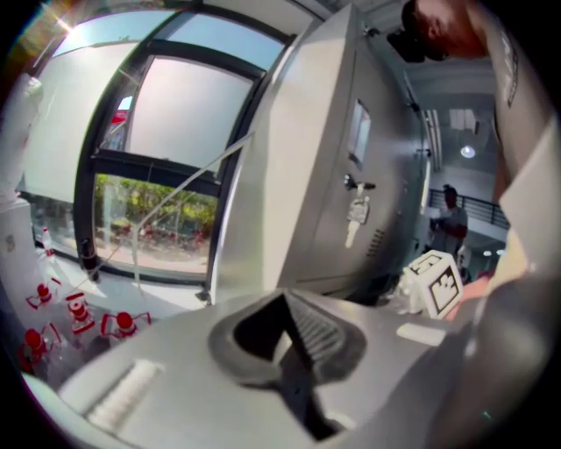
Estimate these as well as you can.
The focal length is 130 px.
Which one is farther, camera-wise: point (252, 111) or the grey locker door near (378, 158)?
Point (252, 111)

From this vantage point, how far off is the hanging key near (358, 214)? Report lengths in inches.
5.1 inches

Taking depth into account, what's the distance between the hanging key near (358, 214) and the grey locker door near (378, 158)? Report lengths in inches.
5.7 inches

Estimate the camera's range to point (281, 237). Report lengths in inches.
5.9 inches

